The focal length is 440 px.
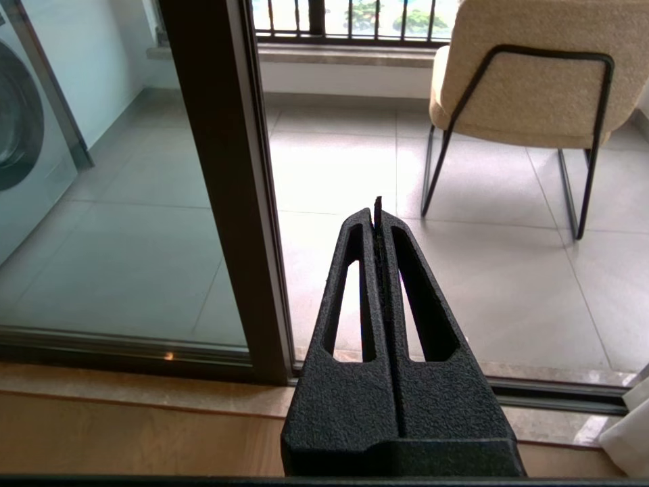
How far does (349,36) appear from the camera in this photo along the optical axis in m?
2.23

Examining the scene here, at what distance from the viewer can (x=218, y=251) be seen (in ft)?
2.87

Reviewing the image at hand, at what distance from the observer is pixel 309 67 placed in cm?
224.9

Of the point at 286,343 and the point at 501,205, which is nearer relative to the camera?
the point at 286,343

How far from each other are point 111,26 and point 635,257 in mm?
1714

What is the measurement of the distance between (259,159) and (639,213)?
5.515 feet

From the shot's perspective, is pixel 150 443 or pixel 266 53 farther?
pixel 266 53

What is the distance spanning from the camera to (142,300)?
102.7 centimetres

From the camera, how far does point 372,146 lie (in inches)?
82.15

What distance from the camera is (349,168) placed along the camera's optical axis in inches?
76.86

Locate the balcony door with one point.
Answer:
(220,182)

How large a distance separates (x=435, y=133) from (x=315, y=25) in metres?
0.81

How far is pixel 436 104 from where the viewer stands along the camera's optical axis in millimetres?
1551

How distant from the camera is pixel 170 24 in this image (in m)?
0.56

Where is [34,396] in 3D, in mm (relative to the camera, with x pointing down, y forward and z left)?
(400, 1160, 755)

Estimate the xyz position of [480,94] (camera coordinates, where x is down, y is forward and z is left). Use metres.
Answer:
(-0.456, 1.350, -0.479)

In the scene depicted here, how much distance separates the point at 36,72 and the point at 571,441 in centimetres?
130.5
